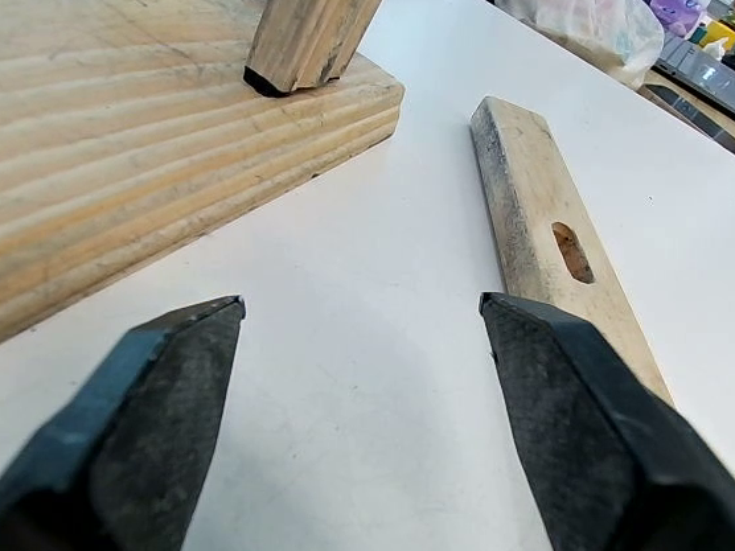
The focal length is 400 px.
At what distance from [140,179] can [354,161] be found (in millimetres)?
98

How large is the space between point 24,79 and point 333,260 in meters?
0.103

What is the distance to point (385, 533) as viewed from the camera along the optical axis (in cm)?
9.0

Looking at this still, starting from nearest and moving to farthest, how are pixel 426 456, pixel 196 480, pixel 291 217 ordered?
pixel 196 480, pixel 426 456, pixel 291 217

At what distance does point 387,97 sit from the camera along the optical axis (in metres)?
0.189

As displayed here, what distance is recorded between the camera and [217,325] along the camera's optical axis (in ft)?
0.274

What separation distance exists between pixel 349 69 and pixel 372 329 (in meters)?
0.127

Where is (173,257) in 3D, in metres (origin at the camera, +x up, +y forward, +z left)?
(0.006, 0.122, 0.060)

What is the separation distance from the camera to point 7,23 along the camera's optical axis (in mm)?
125

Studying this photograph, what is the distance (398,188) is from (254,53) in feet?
0.250

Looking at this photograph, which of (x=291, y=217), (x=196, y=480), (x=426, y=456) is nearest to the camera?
(x=196, y=480)

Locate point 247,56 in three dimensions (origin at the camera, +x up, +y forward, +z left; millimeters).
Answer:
(88, 164, 48)

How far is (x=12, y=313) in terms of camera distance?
0.301ft

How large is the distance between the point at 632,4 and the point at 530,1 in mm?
109

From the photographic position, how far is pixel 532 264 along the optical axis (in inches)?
5.98

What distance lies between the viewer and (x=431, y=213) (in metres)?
0.178

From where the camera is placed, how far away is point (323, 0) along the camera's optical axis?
0.135 metres

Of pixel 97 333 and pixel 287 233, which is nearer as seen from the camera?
pixel 97 333

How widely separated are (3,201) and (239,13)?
5.54 inches

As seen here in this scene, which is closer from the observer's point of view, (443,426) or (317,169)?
(443,426)

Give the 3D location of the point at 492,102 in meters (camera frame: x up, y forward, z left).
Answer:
(0.095, 0.228, -0.068)

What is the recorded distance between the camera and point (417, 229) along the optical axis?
16.8cm

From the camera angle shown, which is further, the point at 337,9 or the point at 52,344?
the point at 337,9
